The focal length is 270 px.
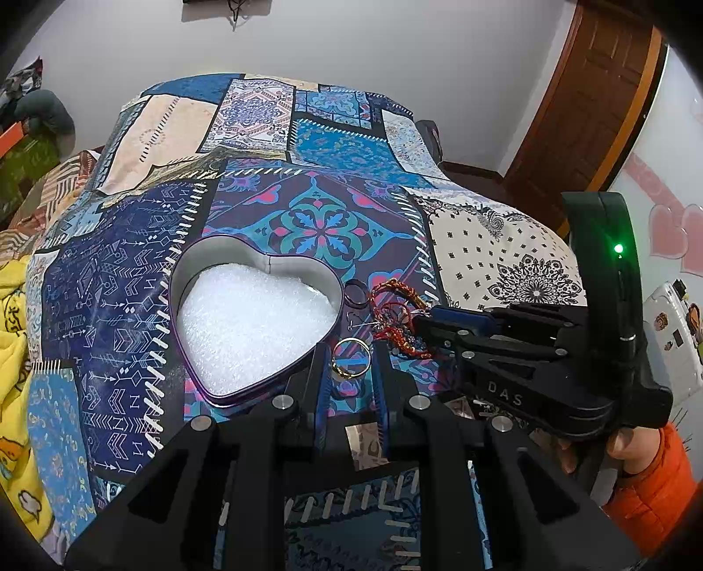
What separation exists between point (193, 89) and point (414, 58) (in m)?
1.213

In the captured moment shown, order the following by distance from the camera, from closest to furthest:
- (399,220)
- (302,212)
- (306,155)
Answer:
1. (302,212)
2. (399,220)
3. (306,155)

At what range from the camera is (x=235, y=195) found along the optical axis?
21.5 centimetres

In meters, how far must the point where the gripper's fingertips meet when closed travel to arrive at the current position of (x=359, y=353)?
0.041

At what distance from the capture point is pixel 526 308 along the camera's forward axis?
172 millimetres

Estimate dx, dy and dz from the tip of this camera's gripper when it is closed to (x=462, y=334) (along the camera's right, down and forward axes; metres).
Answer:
(0.064, -0.004, 0.017)

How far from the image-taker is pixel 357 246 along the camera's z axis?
21.3cm

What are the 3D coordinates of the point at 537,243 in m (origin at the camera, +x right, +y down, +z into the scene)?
(0.218, -0.046, 0.263)

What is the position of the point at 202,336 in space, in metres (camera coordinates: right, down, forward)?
(-0.078, 0.027, 0.122)

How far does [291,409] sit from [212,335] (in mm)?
75

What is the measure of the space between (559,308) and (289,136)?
517 millimetres

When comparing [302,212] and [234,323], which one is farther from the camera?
[302,212]

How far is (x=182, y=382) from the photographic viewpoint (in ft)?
0.395

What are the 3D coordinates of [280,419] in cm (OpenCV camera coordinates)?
(-2.1, 3.9, 6.9)

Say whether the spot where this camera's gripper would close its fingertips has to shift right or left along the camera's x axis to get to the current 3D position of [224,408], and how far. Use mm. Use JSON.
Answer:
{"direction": "left", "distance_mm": 60}

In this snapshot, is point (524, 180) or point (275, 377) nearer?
point (275, 377)

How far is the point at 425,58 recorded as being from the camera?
105.9 centimetres

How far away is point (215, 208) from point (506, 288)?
0.286 m

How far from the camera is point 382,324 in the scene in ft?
0.621

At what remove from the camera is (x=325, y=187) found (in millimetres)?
246

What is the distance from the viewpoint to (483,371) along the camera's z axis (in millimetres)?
111

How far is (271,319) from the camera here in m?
0.137

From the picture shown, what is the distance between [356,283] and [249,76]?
2.231 ft

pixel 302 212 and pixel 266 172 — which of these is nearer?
pixel 302 212

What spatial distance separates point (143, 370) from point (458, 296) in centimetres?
25.1

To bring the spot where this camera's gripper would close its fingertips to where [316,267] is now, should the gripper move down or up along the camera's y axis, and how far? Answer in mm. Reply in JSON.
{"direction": "up", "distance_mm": 44}

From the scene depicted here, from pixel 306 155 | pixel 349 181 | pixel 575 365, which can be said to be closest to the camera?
pixel 575 365
